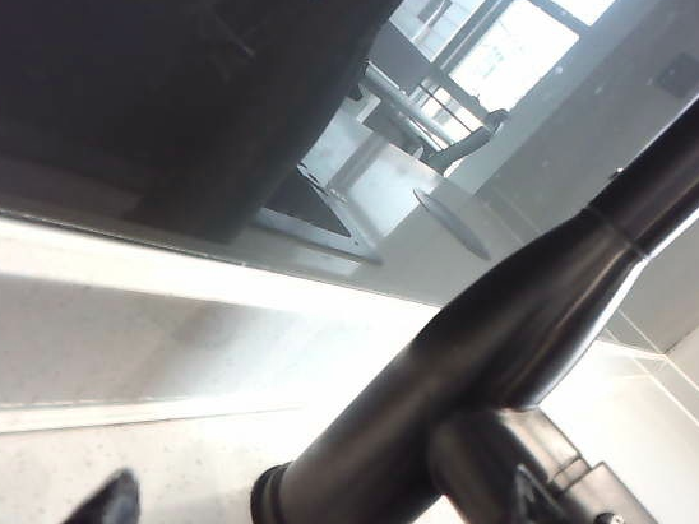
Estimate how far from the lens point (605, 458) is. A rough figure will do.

53 centimeters

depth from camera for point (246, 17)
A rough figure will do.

15 centimeters

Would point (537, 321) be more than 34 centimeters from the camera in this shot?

no

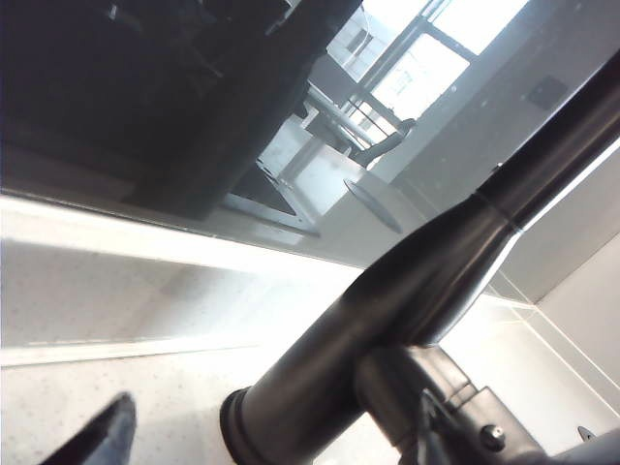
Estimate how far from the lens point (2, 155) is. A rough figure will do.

13 centimeters

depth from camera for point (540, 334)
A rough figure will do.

111 centimeters

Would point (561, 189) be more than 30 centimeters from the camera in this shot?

no

